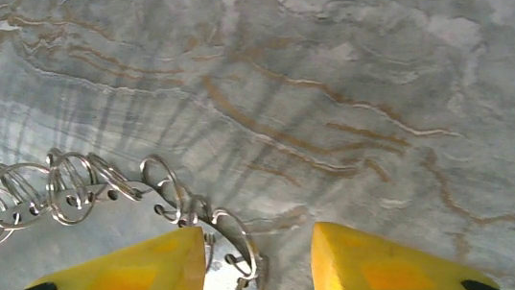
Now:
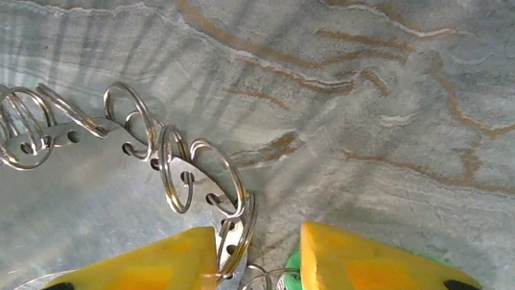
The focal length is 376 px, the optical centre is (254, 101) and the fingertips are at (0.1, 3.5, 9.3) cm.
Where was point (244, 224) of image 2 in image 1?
[258, 284]
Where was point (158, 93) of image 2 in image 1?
[188, 163]
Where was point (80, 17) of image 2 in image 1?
[125, 95]
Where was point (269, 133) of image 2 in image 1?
[282, 205]
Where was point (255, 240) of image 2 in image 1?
out of view
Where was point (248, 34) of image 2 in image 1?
[268, 121]
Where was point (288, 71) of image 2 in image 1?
[301, 154]
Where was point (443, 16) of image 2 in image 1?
[436, 119]
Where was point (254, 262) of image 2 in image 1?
out of view
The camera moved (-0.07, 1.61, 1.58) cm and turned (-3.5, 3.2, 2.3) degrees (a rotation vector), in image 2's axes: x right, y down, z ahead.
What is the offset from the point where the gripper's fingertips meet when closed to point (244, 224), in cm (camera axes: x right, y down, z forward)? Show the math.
In image 1: (258, 284)
Lens distortion: small
Corrected for the turn = (258, 284) rotated by (3.5, -3.2, -2.3) degrees = (244, 257)
Shift in y = 257 − 224 = 33 px
Pixels from centre = 257 − 101 = 156 px
Depth = (focal length × move down − pixels from centre × move ahead) ÷ shift = (376 × 1.61 − 156 × 1.58) ÷ 33 = (605.36 − 246.48) ÷ 33 = 358.88 ÷ 33 = 10.9 cm
Right of the camera = (x − centre x) × depth ÷ focal length = (244 − 254) × 10.9 ÷ 376 = -0.3 cm
Down from the camera = (y − centre y) × depth ÷ focal length = (224 − 101) × 10.9 ÷ 376 = 3.6 cm
Offset = (right, down, depth) − fingertips = (-0.3, 3.6, 10.9) − (0.1, 3.5, 9.3) = (-0.4, 0.1, 1.6) cm
Between the fingers? maybe
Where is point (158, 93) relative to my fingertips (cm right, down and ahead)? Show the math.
In image 1: (188, 163)
Lens distortion: small
Corrected for the turn = (188, 163) rotated by (3.5, -3.2, -2.3) degrees = (169, 143)
Shift in y = 143 − 93 = 50 px
Pixels from centre = 143 − 101 = 42 px
Depth = (focal length × move down − pixels from centre × move ahead) ÷ shift = (376 × 1.61 − 42 × 1.58) ÷ 50 = (605.36 − 66.36) ÷ 50 = 539 ÷ 50 = 10.8 cm
Right of the camera = (x − centre x) × depth ÷ focal length = (158 − 254) × 10.8 ÷ 376 = -2.8 cm
Down from the camera = (y − centre y) × depth ÷ focal length = (93 − 101) × 10.8 ÷ 376 = -0.2 cm
Offset = (right, down, depth) − fingertips = (-2.8, -0.2, 10.8) − (0.1, 3.5, 9.3) = (-2.9, -3.7, 1.5) cm
Between the fingers? no
